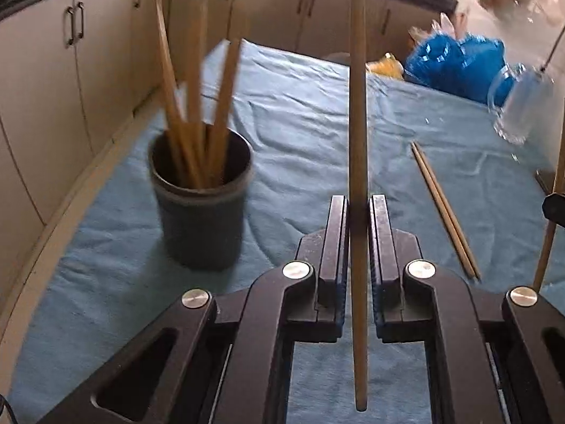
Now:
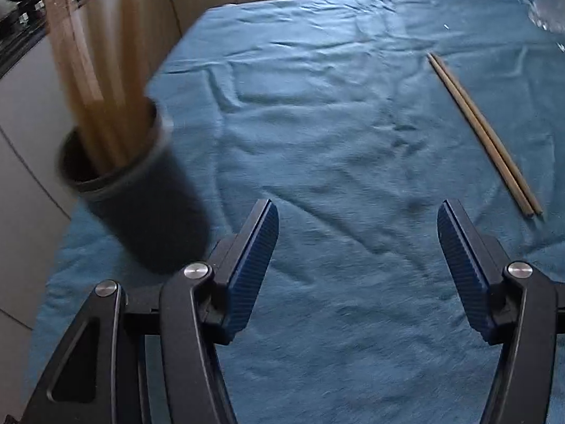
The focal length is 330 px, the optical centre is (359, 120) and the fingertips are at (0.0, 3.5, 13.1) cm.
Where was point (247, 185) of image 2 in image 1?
[271, 215]
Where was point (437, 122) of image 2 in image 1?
[412, 198]
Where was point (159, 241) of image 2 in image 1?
[210, 249]
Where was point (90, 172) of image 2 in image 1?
[176, 179]
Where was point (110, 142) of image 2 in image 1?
[190, 158]
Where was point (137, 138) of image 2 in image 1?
[215, 163]
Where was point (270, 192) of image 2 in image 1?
[290, 224]
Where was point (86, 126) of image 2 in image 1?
[174, 138]
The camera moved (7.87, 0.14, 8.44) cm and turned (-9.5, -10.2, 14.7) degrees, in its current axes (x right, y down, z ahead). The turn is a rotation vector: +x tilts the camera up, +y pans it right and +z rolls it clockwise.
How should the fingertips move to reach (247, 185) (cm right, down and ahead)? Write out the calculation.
Same point in image 1: (271, 215)
Lens distortion: small
Corrected for the turn = (271, 215) rotated by (9.5, 10.2, -14.7) degrees = (352, 167)
Shift in x = 352 - 247 = 105 px
Pixels from centre = 352 - 359 = -7 px
Depth = (focal length * move right - pixels from centre * move ahead) / shift = (330 * 7.87 - (-7) * 8.44) / 105 = (2597.1 - (-59.08)) / 105 = 2656.18 / 105 = 25.3 cm
Right of the camera: about -9.1 cm
Down from the camera: about 5.3 cm
From the fingertips = (right, down, depth) - fingertips = (-9.1, 5.3, 25.3) - (0.0, 3.5, 13.1) = (-9.1, 1.8, 12.2) cm
Between the fingers? no
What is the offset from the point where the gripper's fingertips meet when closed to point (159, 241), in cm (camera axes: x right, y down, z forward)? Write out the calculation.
Same point in image 1: (210, 249)
Lens distortion: too large to triangulate
Depth: about 16.8 cm
Right of the camera: about -12.5 cm
Down from the camera: about 7.6 cm
From the fingertips = (right, down, depth) - fingertips = (-12.5, 7.6, 16.8) - (0.0, 3.5, 13.1) = (-12.5, 4.1, 3.7) cm
Between the fingers? no
